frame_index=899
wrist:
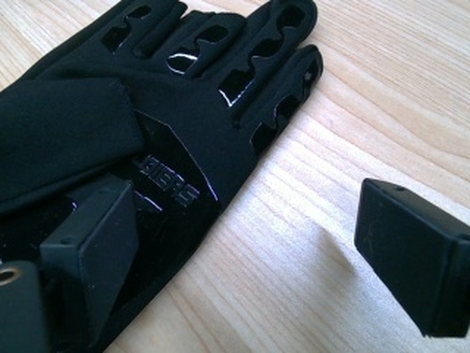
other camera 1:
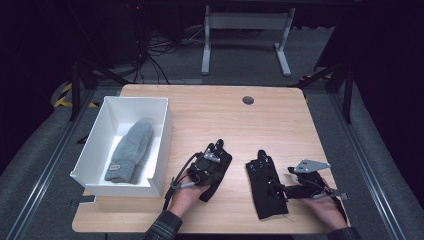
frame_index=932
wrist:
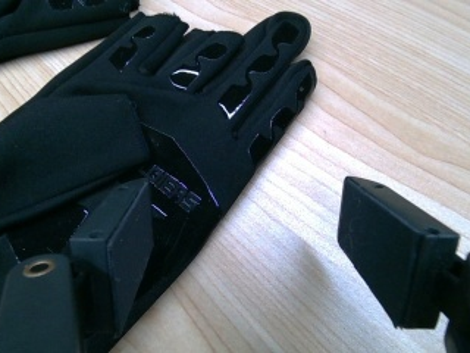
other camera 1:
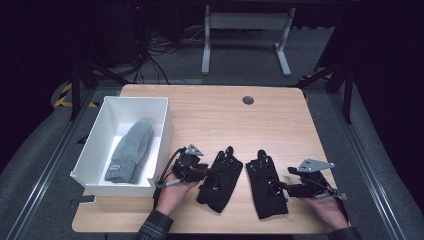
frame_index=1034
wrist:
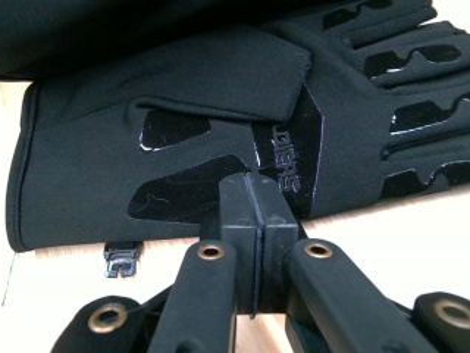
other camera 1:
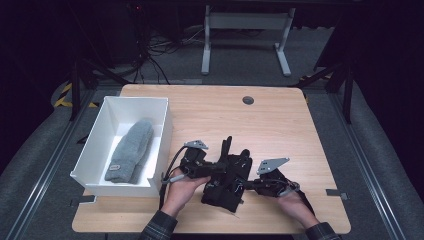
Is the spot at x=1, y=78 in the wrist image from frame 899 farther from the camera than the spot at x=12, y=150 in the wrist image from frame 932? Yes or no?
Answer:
Yes
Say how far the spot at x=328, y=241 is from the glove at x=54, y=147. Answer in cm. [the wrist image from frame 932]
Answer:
10.5 cm
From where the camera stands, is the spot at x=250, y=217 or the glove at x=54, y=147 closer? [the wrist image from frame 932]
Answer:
The glove at x=54, y=147
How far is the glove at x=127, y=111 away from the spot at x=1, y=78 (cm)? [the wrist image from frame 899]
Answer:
6.9 cm
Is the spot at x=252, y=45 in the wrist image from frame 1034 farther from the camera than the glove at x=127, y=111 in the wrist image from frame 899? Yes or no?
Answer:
Yes
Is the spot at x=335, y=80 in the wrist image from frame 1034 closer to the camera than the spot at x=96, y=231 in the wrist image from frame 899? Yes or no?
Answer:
No
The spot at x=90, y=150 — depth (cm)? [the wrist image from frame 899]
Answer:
10.0 cm
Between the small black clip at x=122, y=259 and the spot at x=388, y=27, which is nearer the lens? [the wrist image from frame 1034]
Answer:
The small black clip at x=122, y=259
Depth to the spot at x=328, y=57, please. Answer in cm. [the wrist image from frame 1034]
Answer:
13.9 cm
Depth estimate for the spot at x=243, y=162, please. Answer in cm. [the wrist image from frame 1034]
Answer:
11.8 cm
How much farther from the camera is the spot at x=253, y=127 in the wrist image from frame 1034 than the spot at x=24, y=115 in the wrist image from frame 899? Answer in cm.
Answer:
2.8 cm
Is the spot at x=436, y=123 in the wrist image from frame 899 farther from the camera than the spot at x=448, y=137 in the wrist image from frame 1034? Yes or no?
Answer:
Yes
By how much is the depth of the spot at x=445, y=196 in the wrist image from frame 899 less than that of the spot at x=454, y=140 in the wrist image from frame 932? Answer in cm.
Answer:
2.3 cm
